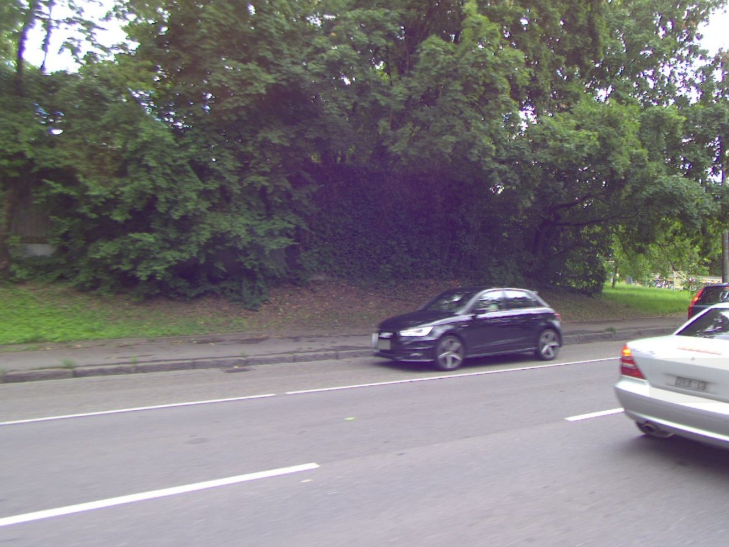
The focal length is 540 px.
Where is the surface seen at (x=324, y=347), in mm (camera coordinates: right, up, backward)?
(-791, -1415, -10916)

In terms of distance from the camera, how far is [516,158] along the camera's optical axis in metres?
14.4

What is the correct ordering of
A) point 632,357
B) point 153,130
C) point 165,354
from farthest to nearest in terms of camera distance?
1. point 153,130
2. point 165,354
3. point 632,357

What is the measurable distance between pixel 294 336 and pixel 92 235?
5.68m

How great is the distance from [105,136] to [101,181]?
45.0 inches

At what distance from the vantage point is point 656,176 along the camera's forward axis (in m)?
16.9

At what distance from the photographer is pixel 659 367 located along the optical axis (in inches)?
172

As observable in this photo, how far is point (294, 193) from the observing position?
46.6 ft

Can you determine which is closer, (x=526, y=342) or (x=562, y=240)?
(x=526, y=342)

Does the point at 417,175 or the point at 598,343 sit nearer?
the point at 598,343

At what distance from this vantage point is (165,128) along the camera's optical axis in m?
11.4

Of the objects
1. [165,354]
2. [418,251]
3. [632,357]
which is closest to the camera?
[632,357]

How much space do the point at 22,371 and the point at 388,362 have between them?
5.77 metres

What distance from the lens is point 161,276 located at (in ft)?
44.5

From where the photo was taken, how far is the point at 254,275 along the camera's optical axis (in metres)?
15.7

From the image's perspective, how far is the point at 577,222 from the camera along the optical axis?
75.3 ft

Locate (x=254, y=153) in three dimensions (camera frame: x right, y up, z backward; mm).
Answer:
(-2585, 2723, -12900)

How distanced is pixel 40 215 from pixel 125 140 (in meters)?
3.97

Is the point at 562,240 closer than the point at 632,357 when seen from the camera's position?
No

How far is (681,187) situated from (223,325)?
14.4 meters

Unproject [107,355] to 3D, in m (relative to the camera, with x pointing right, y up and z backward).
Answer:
(-4.43, -1.35, -9.50)

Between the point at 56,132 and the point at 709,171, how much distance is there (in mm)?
21580

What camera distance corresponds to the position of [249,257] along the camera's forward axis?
13.9 metres
